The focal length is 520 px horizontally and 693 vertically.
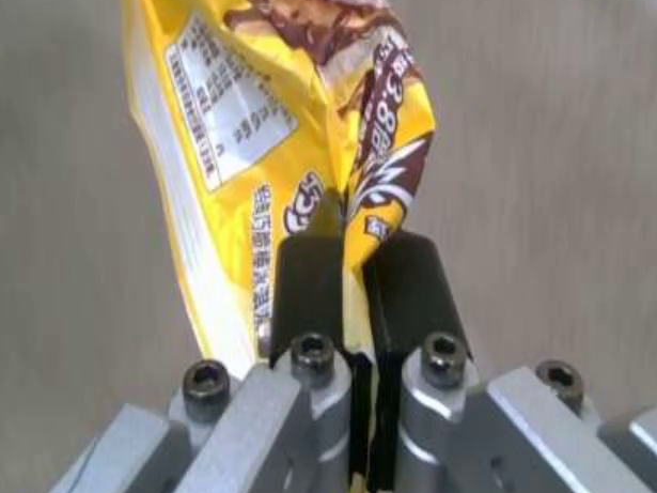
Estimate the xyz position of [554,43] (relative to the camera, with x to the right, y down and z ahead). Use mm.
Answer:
(220, -149, 511)

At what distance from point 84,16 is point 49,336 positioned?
0.21m

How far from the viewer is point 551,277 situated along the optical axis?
1.307 ft

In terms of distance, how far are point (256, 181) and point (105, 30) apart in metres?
0.33

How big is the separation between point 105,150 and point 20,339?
11.5cm

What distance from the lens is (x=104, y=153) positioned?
0.36 m

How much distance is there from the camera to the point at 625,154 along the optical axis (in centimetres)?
46.7

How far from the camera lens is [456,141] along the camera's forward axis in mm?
435

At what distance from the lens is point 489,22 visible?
505mm

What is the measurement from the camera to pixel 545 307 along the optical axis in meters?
0.39

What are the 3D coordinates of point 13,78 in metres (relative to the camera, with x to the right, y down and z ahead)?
(-0.237, -0.095, 0.374)

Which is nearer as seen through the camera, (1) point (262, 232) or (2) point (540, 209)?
(1) point (262, 232)

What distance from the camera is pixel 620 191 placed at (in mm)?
448

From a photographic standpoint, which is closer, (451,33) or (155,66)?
(155,66)

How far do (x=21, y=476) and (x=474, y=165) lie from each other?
354 mm

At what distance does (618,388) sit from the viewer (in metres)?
0.37

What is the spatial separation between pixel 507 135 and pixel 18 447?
39.7 centimetres

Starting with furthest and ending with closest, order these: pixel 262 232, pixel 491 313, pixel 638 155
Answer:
pixel 638 155 > pixel 491 313 > pixel 262 232

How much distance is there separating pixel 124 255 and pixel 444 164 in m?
0.25

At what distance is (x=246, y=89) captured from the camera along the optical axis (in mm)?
148

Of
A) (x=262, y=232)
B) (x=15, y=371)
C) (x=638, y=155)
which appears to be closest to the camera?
(x=262, y=232)

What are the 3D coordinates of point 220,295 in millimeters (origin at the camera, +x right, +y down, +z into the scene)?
(-31, 10, 147)

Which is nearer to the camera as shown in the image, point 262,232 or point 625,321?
point 262,232
